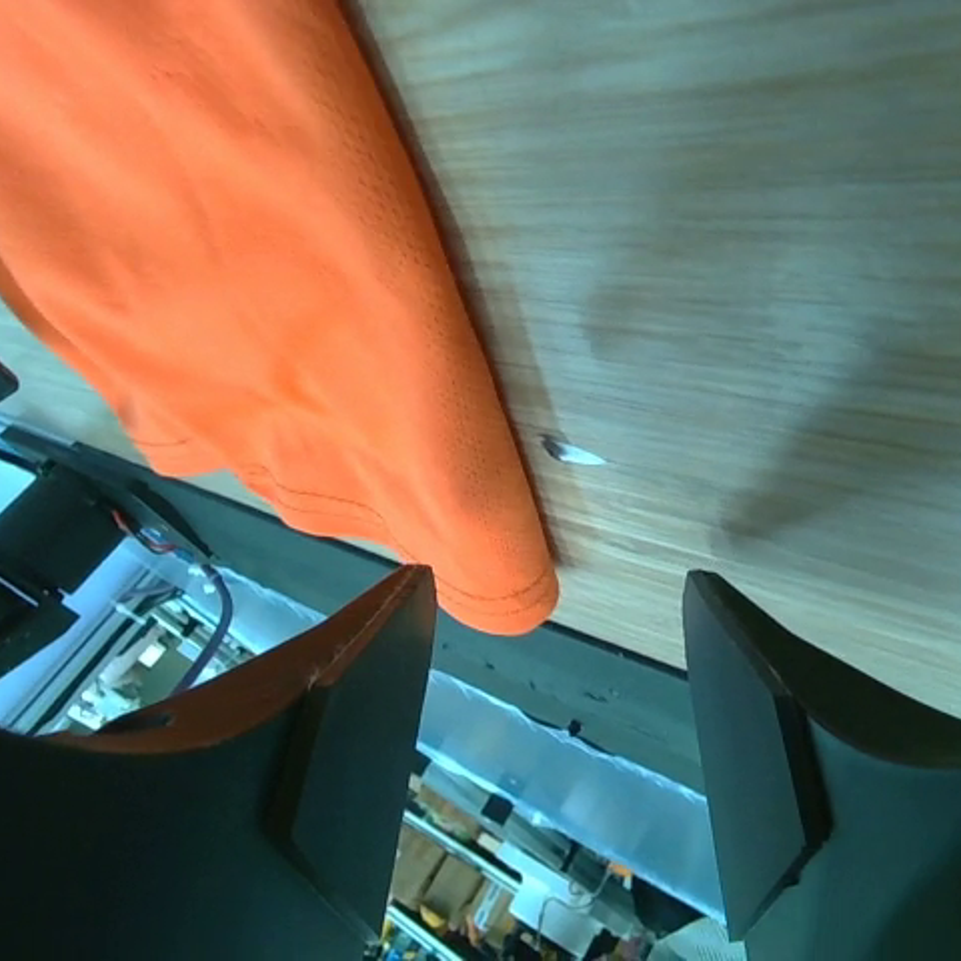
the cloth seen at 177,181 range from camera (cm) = 13.5
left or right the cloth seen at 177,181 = left
